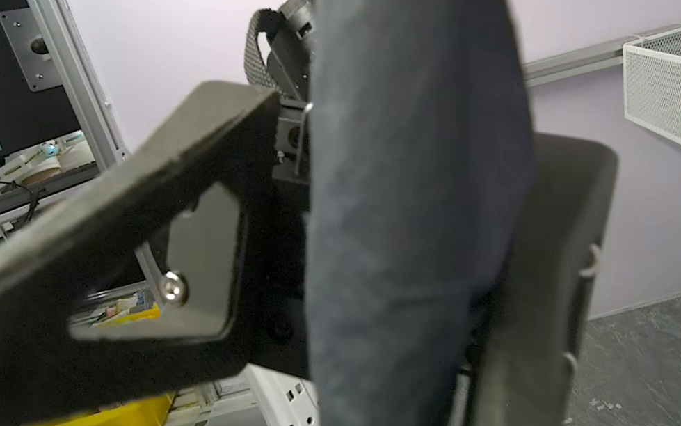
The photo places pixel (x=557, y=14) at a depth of 62.9 centimetres.
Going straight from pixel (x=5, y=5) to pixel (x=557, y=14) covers 81.9 centimetres.
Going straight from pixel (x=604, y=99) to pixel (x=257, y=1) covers 52.0 centimetres.
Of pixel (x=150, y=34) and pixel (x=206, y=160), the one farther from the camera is pixel (x=150, y=34).
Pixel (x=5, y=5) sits 73.1 centimetres from the camera.
